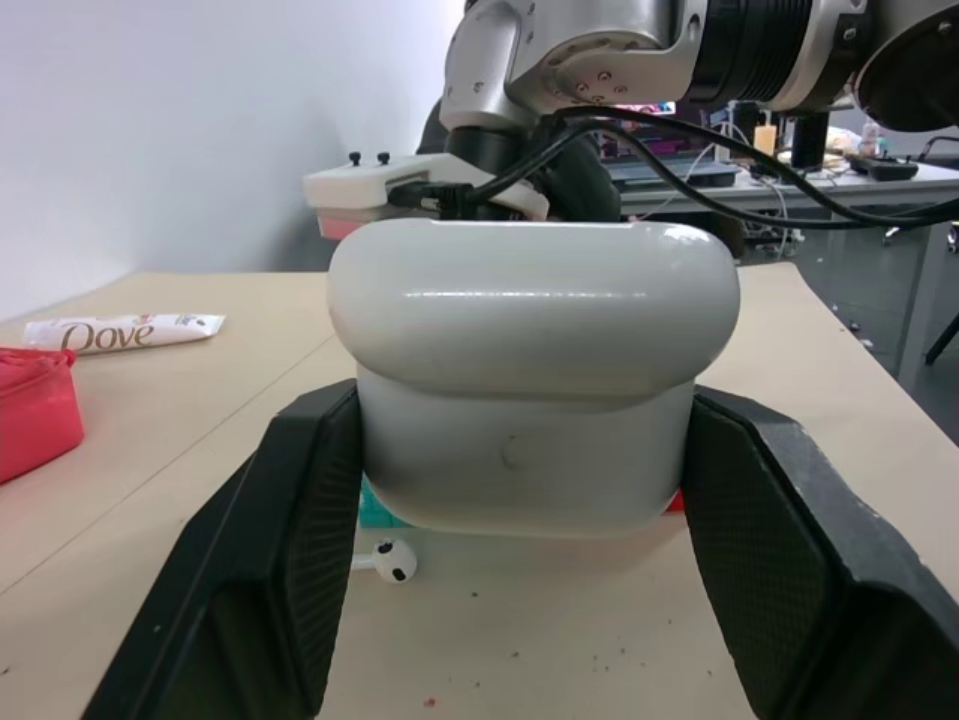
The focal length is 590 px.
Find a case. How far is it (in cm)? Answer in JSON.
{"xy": [532, 375], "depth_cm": 7.7}
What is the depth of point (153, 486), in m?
0.39
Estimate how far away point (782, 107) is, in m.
0.28
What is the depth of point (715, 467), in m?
0.08
